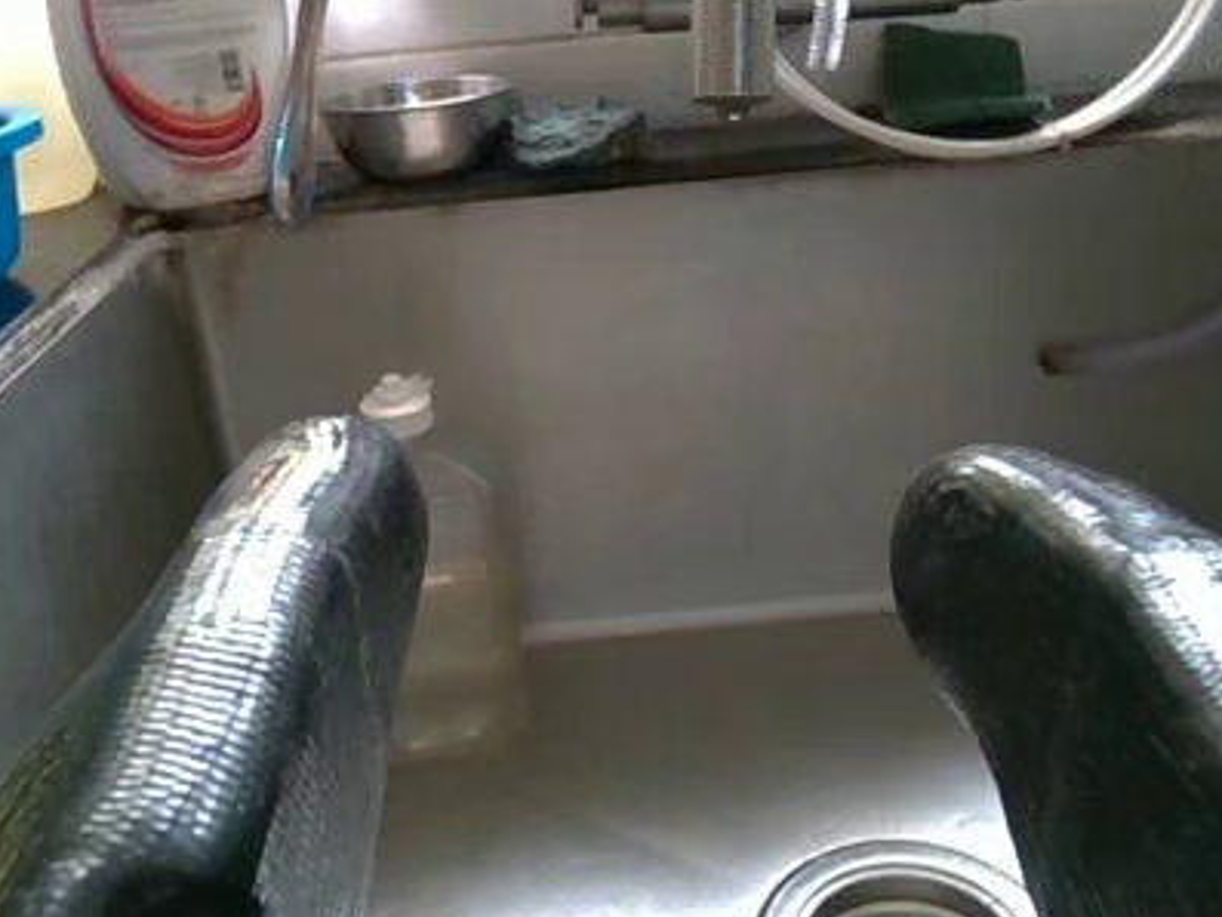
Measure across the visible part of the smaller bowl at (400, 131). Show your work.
Physical span ≈ 7.6 cm
Edge pixels: (332, 138), (510, 120)
Apparent span = sqrt((510 - 332)^2 + (138 - 120)^2) = 179 px
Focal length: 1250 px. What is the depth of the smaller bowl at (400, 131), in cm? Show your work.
Distance = focal length * physical span / apparent span = 1250 * 7.6 / 179 = 53.1 cm
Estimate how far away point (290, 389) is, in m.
0.55
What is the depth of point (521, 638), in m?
0.60
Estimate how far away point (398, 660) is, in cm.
9.2
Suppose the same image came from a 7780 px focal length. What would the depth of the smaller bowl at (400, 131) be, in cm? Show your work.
Distance = focal length * physical span / apparent span = 7780 * 7.6 / 179 = 330.3 cm
